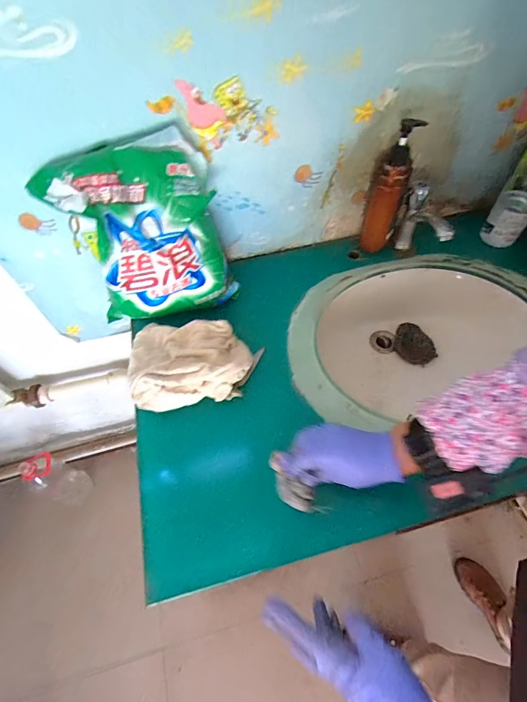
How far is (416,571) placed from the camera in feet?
3.406

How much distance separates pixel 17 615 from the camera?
1.093 meters

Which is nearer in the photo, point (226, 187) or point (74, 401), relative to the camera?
point (226, 187)

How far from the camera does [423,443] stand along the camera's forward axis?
0.383 metres

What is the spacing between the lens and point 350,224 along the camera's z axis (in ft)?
2.279

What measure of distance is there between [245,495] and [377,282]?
0.484m

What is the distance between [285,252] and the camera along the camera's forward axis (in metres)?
0.710

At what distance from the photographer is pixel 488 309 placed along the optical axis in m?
0.680

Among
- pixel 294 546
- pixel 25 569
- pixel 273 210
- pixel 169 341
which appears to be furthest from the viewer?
pixel 25 569

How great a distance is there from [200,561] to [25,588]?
1127 mm

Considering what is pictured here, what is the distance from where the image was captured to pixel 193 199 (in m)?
0.495

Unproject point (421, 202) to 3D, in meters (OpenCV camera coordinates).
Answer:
(0.278, -0.263, 0.612)

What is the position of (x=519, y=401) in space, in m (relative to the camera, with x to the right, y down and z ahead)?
(0.232, 0.045, 0.314)

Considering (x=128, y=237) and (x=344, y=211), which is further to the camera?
(x=344, y=211)

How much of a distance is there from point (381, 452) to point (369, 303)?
398mm

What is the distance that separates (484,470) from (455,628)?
2.971ft

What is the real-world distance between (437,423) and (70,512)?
4.475 feet

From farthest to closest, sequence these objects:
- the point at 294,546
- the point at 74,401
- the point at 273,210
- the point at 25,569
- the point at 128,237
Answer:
the point at 25,569 > the point at 74,401 > the point at 273,210 > the point at 128,237 > the point at 294,546

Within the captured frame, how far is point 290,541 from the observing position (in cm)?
43.3

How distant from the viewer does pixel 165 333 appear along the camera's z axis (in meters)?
0.558

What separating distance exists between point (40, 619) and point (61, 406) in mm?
763

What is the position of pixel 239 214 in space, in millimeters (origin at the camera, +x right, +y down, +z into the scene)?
(-43, -245, 625)

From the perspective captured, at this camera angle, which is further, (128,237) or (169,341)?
(169,341)
